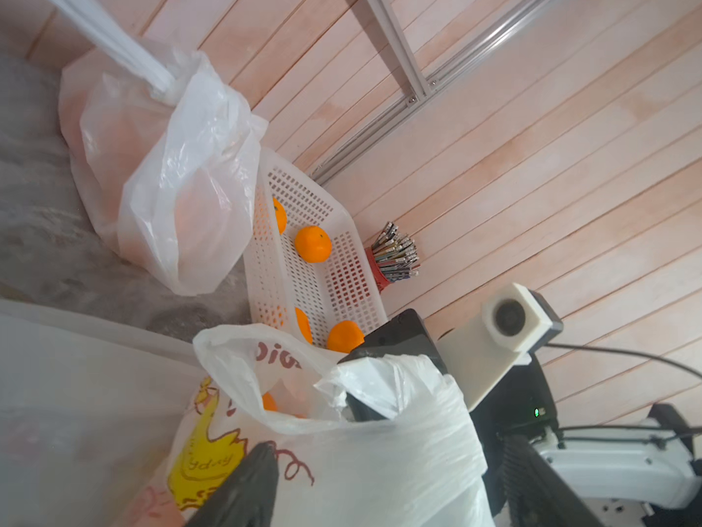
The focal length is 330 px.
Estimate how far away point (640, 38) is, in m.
0.67
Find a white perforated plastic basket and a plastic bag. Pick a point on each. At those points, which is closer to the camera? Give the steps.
White perforated plastic basket: pixel (330, 288), depth ≈ 68.2 cm
Plastic bag: pixel (153, 128), depth ≈ 31.1 cm
Compare the depths: 31.1 < 68.2
Closer: plastic bag
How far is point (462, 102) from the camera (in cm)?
77.8
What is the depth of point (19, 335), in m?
0.26
